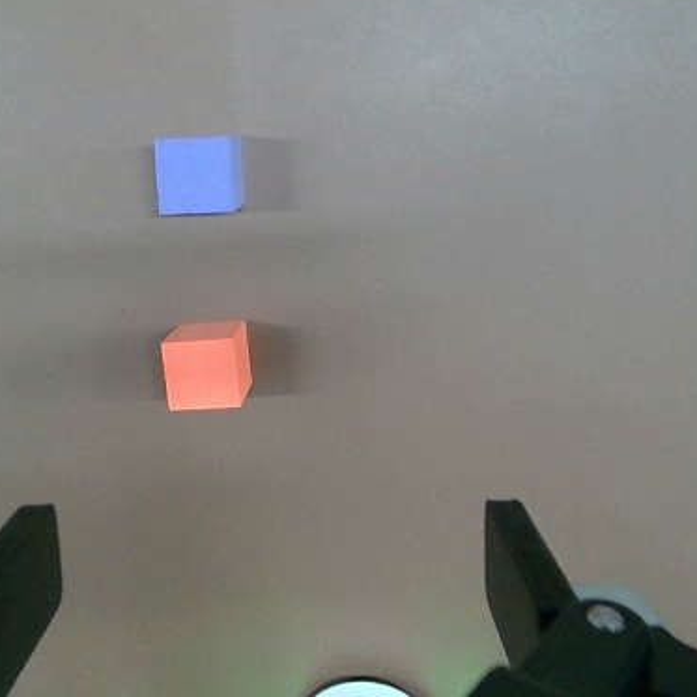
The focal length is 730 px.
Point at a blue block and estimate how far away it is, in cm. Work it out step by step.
Pixel: (200, 174)
Opposite edges: (158, 177), (242, 173)
Apparent span = √((242 − 158)² + (177 − 173)²) = 84 px
Real span ≈ 6.7 cm
Depth = focal length × real span ÷ apparent span = 730 × 6.7 ÷ 84 = 58.2 cm
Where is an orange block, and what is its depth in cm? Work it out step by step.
Pixel: (206, 355)
Opposite edges: (164, 369), (248, 362)
Apparent span = √((248 − 164)² + (369 − 362)²) = 84 px
Real span ≈ 7.1 cm
Depth = focal length × real span ÷ apparent span = 730 × 7.1 ÷ 84 = 61.7 cm
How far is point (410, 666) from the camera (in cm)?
71.1
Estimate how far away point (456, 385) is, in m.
0.655
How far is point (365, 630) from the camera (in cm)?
70.7
